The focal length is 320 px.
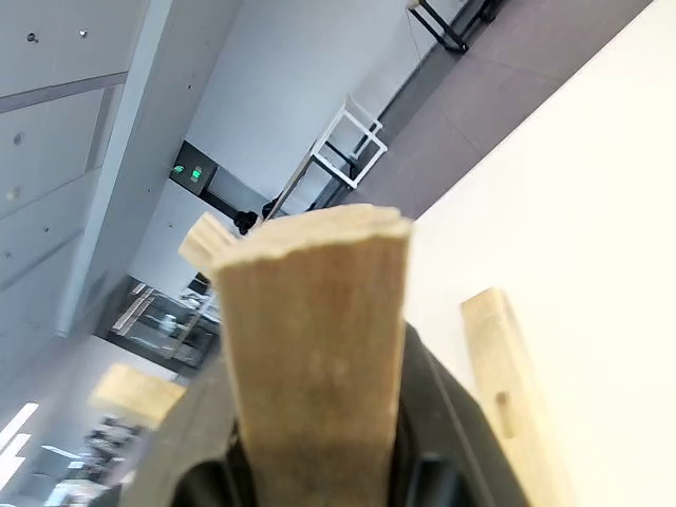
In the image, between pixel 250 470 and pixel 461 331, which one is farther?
pixel 461 331

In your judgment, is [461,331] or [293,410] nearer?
[293,410]

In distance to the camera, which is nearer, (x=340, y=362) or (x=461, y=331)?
(x=340, y=362)

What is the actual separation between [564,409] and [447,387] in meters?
0.202

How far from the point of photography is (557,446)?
200 mm

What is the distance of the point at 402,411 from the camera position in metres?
0.058

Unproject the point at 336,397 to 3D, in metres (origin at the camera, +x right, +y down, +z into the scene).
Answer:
(0.000, 0.021, 0.056)

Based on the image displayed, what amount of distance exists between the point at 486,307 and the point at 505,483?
0.271m

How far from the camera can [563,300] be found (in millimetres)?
243

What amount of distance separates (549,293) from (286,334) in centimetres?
27.0

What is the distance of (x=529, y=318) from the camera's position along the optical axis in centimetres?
26.1

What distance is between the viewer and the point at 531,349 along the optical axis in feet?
0.807

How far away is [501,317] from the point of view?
279mm

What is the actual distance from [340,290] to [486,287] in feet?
0.995

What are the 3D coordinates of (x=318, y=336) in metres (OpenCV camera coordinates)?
(-0.003, 0.010, 0.053)

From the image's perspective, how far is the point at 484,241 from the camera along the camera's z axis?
0.359 metres

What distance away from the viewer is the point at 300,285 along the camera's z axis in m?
0.051

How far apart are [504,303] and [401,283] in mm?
273

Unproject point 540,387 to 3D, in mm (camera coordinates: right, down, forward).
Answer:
(146, 79, 229)

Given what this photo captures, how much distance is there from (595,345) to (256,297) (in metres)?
0.246

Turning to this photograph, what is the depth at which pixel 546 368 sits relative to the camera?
0.229 meters
